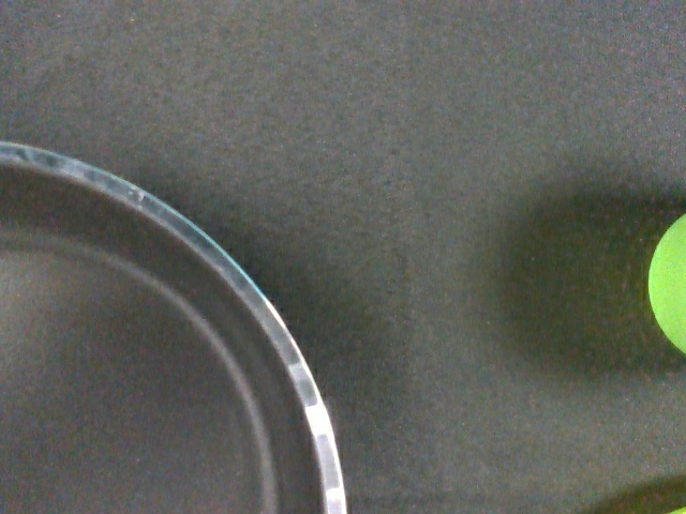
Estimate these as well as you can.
Say the depth of the spot at (46, 241). In cm, please. Roughly is fine.
Answer: around 22cm
Quick one: depth of the spot at (109, 382)? In cm, please. Roughly is fine.
Answer: around 23cm
The spot at (635, 332) — depth? In cm, please. Roughly is fine.
Answer: around 23cm
Say the depth of the spot at (341, 133). In cm, please. Roughly is fine.
Answer: around 23cm
